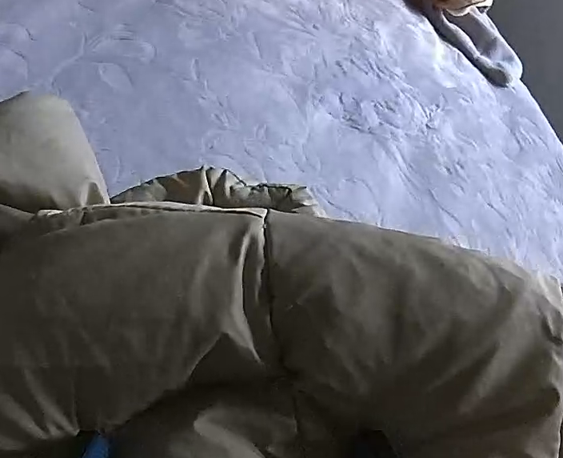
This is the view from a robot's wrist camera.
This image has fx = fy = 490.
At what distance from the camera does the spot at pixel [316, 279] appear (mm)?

About 115 millimetres.

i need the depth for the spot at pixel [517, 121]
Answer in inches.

Close to 24.0 inches.

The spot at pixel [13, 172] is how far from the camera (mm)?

Approximately 132 millimetres.

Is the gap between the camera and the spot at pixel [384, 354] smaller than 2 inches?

Nope

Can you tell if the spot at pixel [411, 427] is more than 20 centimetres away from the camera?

Nope

